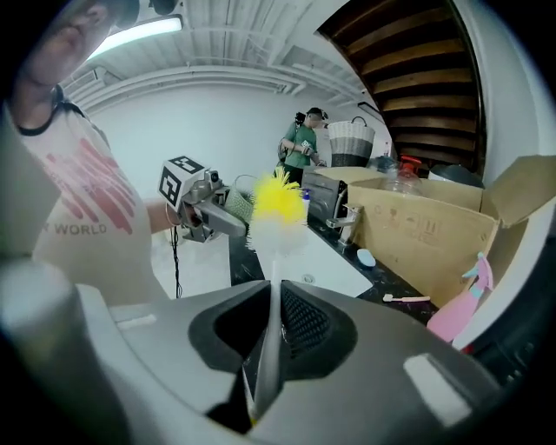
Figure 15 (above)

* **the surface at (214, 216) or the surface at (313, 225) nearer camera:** surface at (214, 216)
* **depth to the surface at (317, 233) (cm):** 59.9
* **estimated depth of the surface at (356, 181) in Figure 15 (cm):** 56.6
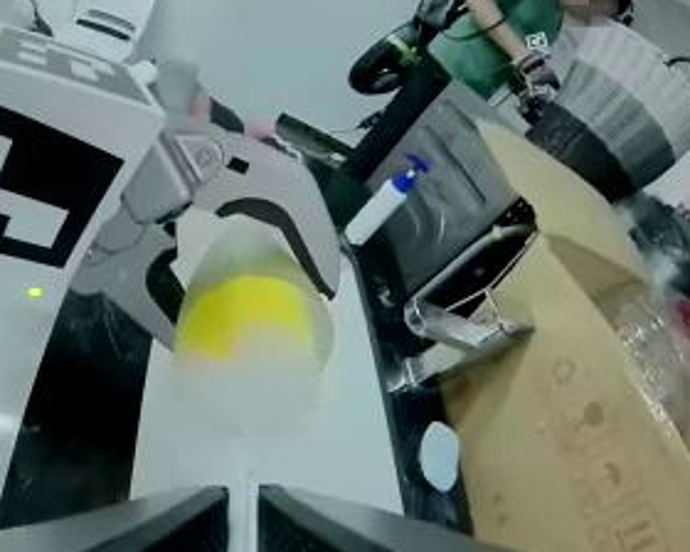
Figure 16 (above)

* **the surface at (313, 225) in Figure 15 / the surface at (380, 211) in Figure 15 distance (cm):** 33.5
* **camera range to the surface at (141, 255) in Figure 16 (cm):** 15.7
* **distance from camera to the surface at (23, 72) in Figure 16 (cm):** 6.7
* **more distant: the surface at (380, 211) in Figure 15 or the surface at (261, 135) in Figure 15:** surface at (261, 135) in Figure 15
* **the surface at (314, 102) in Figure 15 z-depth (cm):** 210.7
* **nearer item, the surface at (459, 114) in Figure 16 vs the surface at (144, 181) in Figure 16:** surface at (144, 181) in Figure 16
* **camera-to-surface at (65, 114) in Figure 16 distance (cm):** 8.1
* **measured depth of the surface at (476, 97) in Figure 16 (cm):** 100.5
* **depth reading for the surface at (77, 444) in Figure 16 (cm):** 20.9
